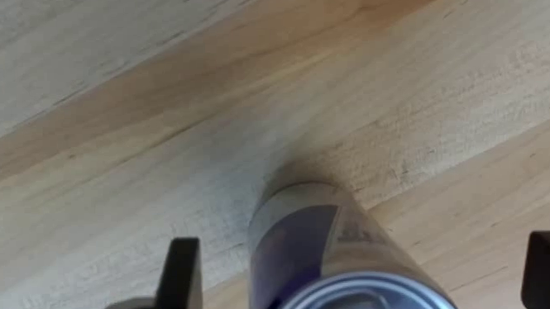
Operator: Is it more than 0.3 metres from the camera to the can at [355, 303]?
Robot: no
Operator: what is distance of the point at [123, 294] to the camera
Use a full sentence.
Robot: From the look of it, the point at [123, 294] is 0.255 metres from the camera.
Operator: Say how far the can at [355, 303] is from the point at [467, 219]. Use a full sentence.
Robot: Measured in 3D, the distance from the can at [355, 303] to the point at [467, 219] is 0.143 metres.
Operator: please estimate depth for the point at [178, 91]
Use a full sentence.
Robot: The distance from the camera to the point at [178, 91] is 0.249 metres.
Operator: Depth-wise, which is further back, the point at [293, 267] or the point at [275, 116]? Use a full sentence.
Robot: Between the point at [275, 116] and the point at [293, 267], the one that lies farther from the camera is the point at [275, 116].
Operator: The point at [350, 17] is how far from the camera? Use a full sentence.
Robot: The point at [350, 17] has a depth from the camera of 0.250 metres.
